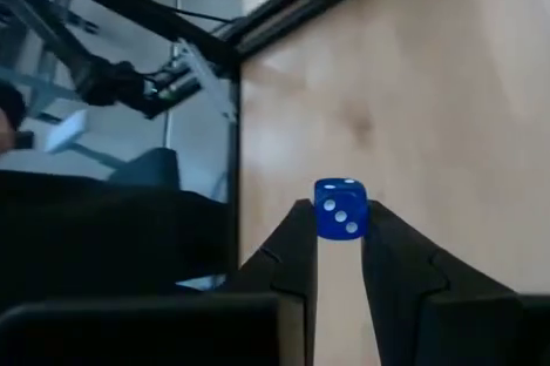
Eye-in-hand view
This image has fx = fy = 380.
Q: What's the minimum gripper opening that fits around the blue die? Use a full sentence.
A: To fit around the blue die, the fingers should spread 0.5 inches.
